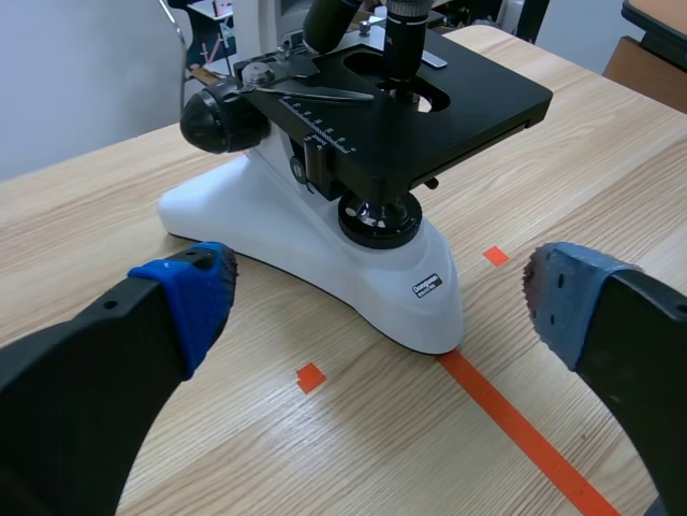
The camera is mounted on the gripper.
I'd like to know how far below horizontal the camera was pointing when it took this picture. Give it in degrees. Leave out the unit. 49
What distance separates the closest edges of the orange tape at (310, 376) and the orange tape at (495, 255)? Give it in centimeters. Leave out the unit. 19.8
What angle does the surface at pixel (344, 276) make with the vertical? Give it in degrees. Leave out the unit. 9
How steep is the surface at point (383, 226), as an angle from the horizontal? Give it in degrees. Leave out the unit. 24
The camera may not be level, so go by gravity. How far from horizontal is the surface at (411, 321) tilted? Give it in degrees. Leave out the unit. 69
